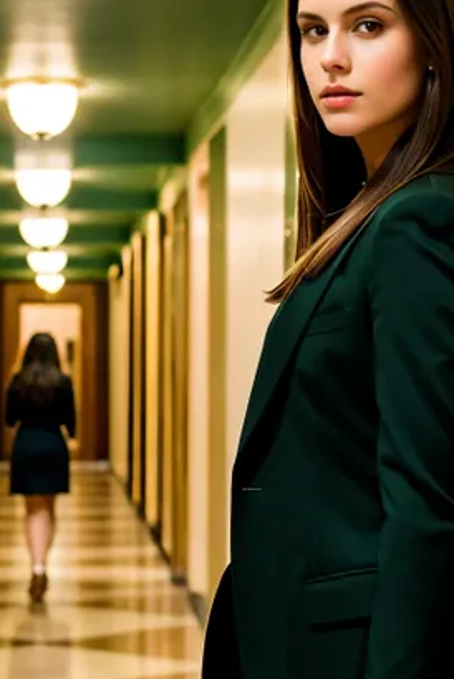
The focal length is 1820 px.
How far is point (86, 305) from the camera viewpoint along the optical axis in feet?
88.9

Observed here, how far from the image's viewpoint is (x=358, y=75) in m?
2.49

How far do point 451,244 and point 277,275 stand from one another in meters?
4.36

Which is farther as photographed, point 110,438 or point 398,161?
point 110,438

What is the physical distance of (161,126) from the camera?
10.6 metres

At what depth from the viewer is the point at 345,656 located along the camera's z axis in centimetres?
221

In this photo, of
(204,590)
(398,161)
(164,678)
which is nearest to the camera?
(398,161)

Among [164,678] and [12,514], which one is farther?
[12,514]

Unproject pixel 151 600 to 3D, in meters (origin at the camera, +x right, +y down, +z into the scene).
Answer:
(-0.44, 1.52, 10.61)

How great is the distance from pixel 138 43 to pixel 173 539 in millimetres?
4993

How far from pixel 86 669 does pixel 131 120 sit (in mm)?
3402

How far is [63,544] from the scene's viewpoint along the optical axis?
14093mm

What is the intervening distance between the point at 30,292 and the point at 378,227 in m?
25.1

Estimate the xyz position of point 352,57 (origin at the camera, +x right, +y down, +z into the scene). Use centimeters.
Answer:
(17, -39, 250)

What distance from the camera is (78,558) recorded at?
13.0 m

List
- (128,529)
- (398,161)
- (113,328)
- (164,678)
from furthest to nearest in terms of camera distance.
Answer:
(113,328), (128,529), (164,678), (398,161)

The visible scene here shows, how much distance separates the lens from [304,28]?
102 inches

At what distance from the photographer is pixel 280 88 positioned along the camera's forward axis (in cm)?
647

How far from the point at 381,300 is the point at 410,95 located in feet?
1.48

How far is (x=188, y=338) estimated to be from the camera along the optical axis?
1101 cm

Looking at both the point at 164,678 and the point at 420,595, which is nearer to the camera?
the point at 420,595

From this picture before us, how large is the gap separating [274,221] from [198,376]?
144 inches

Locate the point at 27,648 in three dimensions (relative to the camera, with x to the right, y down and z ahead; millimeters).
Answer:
(-966, 1495, 8808)
